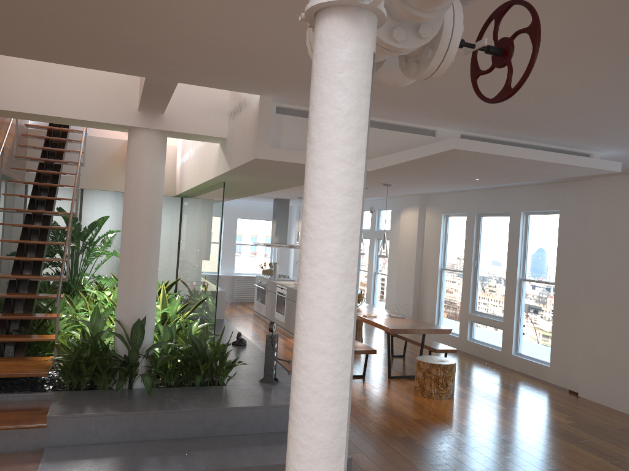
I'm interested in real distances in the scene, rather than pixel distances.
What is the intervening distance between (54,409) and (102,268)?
194 inches

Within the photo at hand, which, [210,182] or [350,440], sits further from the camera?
[210,182]

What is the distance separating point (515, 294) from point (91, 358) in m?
5.98

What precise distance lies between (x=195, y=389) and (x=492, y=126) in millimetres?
3280

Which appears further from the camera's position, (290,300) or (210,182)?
(290,300)

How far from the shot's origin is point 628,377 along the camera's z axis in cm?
611

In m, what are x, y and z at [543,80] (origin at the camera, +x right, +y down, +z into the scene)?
(1.28, -0.87, 3.05)

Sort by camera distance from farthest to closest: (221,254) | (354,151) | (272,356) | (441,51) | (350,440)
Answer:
(221,254) > (272,356) > (350,440) > (441,51) > (354,151)

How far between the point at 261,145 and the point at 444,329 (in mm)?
4072

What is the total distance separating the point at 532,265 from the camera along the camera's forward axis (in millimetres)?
7947

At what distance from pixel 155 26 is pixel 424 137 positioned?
96.1 inches

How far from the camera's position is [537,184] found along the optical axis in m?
7.76

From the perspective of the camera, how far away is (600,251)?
6566 millimetres

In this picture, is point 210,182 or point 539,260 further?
point 539,260

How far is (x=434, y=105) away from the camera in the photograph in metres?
3.76

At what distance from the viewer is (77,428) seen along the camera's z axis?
153 inches

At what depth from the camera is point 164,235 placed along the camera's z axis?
890 cm

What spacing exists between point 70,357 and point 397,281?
7656 millimetres

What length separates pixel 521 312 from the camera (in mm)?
8028

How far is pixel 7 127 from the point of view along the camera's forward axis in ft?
21.5

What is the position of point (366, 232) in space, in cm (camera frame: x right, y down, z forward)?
(123, -8, 1293)

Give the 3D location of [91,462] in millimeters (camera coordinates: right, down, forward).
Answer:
(-1478, 1511, 3616)

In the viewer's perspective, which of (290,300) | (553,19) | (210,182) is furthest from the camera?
(290,300)
